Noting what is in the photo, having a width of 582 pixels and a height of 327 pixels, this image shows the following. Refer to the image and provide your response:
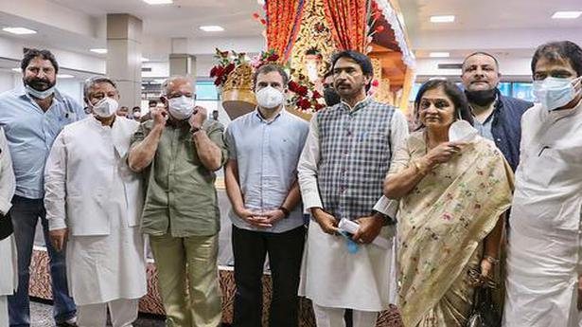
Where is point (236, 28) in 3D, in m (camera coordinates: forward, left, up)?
(10.88, 1.19, 2.91)

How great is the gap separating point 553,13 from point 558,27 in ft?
4.53

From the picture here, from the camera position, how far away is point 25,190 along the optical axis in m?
2.79

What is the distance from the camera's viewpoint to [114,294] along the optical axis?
2.55 meters

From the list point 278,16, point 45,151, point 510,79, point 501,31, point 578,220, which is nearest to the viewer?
point 578,220

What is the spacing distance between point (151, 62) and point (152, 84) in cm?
266

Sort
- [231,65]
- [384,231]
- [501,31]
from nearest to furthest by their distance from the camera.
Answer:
[384,231] < [231,65] < [501,31]

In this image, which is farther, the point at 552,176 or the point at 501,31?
the point at 501,31

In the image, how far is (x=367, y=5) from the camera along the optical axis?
16.0ft

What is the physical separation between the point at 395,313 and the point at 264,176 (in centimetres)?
106

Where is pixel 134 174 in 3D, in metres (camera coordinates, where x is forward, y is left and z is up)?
(2.61, 0.81, -0.06)

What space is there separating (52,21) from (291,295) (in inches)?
326

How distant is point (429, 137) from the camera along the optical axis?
2012 mm

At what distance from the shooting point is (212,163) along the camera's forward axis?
2.47 meters

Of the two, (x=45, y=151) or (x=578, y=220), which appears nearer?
(x=578, y=220)

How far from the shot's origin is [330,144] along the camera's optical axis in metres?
2.27

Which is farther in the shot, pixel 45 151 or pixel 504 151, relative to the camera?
pixel 45 151

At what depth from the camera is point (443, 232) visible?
1854 mm

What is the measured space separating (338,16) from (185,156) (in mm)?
2776

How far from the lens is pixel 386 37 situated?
754 cm

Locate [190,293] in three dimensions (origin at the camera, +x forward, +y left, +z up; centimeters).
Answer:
(256, 51, -66)

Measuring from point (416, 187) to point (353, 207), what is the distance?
34 cm

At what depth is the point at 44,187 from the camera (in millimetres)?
2783
